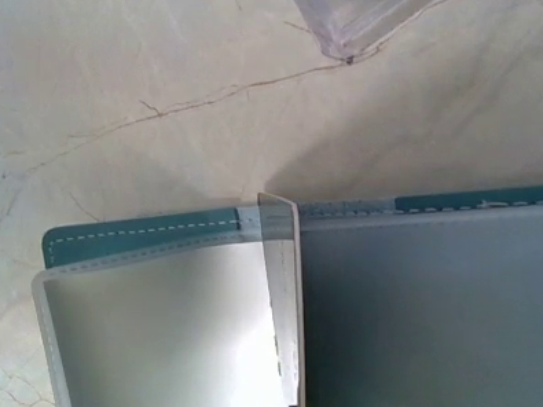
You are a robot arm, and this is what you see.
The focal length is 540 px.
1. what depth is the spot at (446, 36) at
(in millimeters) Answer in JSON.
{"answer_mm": 97}
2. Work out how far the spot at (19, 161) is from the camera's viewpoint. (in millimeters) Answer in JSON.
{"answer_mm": 177}
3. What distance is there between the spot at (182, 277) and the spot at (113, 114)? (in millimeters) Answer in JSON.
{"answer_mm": 49}
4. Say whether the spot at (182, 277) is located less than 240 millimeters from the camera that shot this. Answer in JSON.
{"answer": true}
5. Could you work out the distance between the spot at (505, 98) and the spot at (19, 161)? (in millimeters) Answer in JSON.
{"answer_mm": 148}
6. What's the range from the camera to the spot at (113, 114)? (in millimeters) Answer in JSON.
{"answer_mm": 149}
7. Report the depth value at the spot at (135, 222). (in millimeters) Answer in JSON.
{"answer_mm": 150}
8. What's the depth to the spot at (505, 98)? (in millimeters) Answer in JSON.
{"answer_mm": 93}
